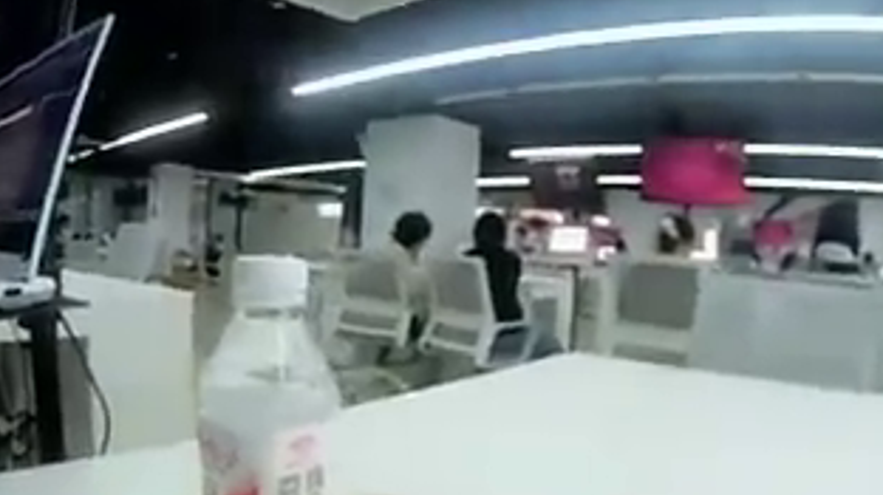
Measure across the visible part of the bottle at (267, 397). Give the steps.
True span ≈ 6.1 cm
Endpoints: (199, 397), (341, 397)
Span in pixels = 341 − 199 = 142 px
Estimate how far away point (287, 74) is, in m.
4.840
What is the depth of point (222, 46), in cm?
450.4
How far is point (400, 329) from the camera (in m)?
3.502
